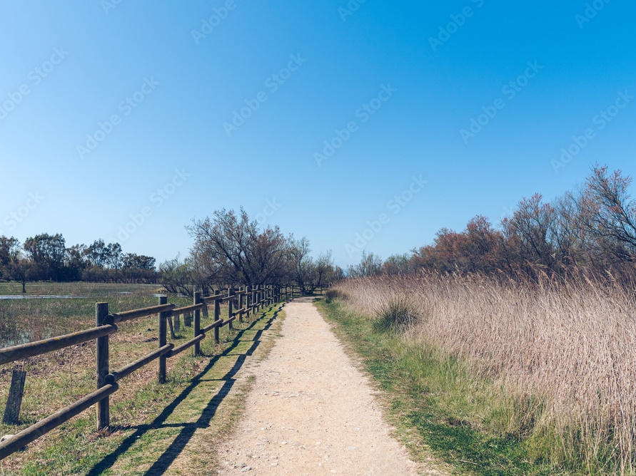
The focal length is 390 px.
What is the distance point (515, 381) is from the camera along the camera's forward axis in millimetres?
5331

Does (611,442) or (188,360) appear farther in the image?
(188,360)

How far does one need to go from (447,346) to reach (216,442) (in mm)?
5426

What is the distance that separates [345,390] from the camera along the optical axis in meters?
6.81

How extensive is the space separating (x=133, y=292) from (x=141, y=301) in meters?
17.2

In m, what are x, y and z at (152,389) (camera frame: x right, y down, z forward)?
(-2.83, 2.59, 6.55)

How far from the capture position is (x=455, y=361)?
7.76 meters

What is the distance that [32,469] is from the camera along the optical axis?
3700 mm

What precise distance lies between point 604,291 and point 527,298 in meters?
1.29

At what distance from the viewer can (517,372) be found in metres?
6.03

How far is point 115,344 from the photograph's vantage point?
12.3 meters

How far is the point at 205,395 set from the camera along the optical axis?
6.32 metres

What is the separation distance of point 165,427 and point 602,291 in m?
7.05

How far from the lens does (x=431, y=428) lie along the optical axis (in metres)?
4.93

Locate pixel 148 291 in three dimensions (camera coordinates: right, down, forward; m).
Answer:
(-19.97, 6.39, 45.27)

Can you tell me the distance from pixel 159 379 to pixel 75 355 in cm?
535

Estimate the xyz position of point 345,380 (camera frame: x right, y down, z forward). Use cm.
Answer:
(52, 276, 754)

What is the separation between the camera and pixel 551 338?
5.94 meters

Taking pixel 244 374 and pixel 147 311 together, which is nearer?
pixel 147 311

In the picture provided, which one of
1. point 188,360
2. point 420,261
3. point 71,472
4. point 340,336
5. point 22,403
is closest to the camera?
point 71,472

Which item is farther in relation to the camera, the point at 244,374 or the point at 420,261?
the point at 420,261

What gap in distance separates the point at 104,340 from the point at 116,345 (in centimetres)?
837

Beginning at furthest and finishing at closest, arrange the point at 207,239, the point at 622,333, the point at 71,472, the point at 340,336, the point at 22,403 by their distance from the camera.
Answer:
1. the point at 207,239
2. the point at 340,336
3. the point at 22,403
4. the point at 622,333
5. the point at 71,472
